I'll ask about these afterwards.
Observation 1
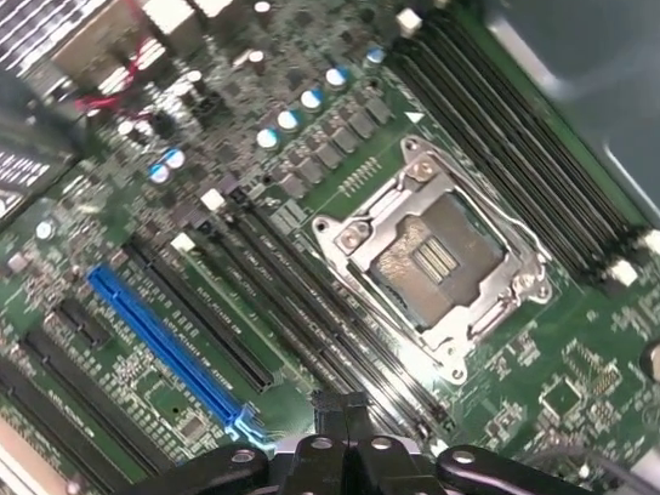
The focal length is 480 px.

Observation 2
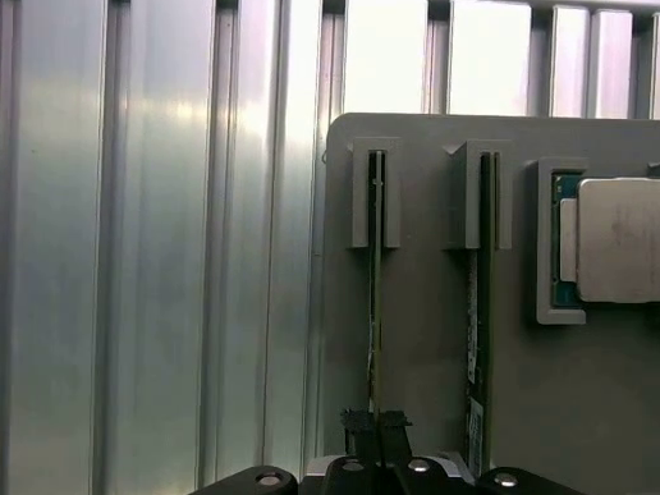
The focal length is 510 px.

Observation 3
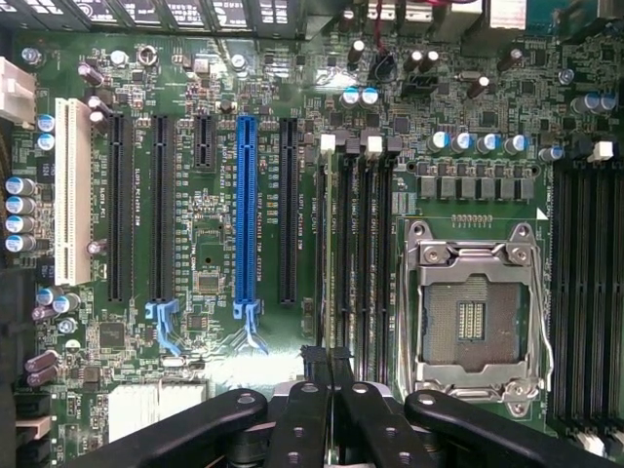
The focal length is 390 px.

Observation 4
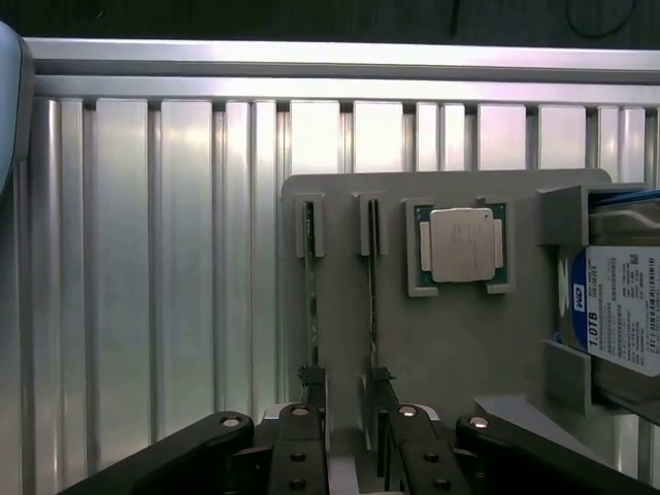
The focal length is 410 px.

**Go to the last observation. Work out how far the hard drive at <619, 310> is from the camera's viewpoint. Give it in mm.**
198 mm

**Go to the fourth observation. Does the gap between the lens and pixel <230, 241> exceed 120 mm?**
yes

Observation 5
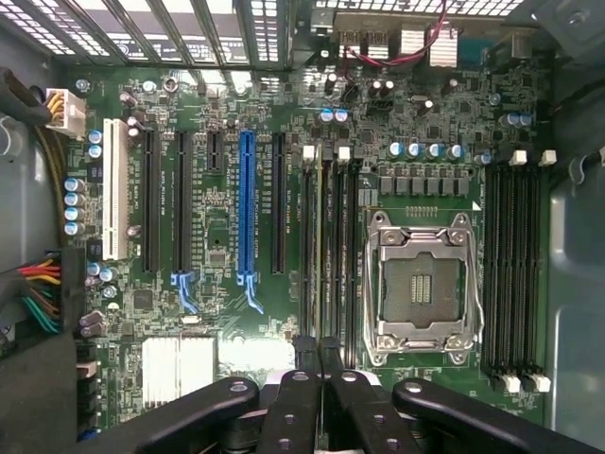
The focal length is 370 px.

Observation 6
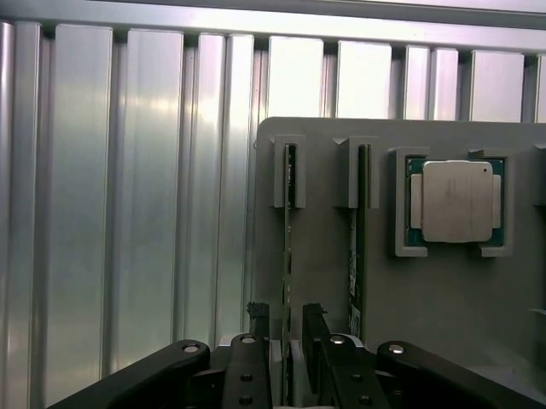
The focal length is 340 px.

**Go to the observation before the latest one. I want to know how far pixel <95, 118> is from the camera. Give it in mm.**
237 mm

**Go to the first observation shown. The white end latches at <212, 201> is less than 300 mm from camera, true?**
yes

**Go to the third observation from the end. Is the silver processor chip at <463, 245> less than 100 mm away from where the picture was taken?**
no

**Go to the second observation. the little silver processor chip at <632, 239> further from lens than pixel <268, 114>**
no

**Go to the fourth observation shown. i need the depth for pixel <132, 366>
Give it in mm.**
252 mm

